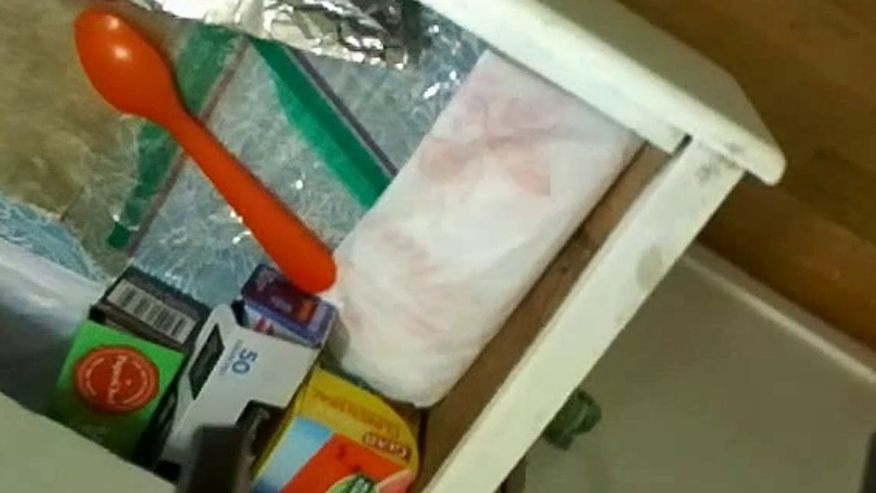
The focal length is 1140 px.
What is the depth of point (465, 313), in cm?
48.5
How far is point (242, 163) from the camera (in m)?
0.50
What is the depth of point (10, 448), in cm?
42.8
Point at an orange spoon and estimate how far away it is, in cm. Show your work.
Location: (123, 64)
Edge pixels: (79, 18), (329, 287)
Span in the image = √((329 − 79)² + (287 − 18)²) = 367 px
Physical span ≈ 15.6 cm
Distance from the camera = focal length × physical span ÷ span in the image = 1140 × 15.6 ÷ 367 = 48.5 cm
